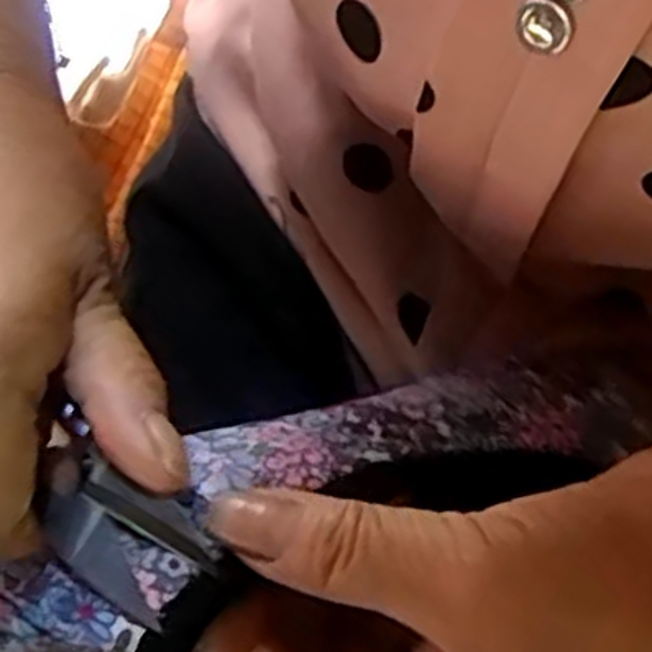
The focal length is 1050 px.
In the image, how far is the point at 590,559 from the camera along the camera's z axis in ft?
0.654

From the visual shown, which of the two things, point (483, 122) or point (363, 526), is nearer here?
point (363, 526)

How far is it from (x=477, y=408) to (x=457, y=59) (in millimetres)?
92

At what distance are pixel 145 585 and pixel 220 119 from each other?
22.5cm

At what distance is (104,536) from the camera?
9.48 inches

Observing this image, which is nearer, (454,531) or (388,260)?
(454,531)

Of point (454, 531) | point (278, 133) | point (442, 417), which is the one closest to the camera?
point (454, 531)

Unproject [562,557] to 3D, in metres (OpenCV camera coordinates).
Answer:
(0.045, 0.044, 0.200)

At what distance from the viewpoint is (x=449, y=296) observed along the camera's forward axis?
0.335 meters

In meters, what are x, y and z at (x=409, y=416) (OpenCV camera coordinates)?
(0.021, 0.023, 0.269)

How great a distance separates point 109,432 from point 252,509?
3.7 cm

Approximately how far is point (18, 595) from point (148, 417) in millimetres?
54

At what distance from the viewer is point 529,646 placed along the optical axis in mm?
198

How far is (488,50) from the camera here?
22.3 centimetres

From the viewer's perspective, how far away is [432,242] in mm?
335

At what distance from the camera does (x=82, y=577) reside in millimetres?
238

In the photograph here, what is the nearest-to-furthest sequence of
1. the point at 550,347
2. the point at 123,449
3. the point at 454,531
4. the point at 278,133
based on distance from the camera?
the point at 454,531 → the point at 123,449 → the point at 550,347 → the point at 278,133

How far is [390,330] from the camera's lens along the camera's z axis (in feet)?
1.188

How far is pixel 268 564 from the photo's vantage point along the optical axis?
0.224 m

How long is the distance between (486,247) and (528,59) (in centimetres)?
8.3

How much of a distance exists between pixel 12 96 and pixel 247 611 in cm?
13.8

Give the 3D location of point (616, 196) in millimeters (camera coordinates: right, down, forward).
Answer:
(73, -33, 260)

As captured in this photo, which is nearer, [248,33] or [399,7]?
[399,7]
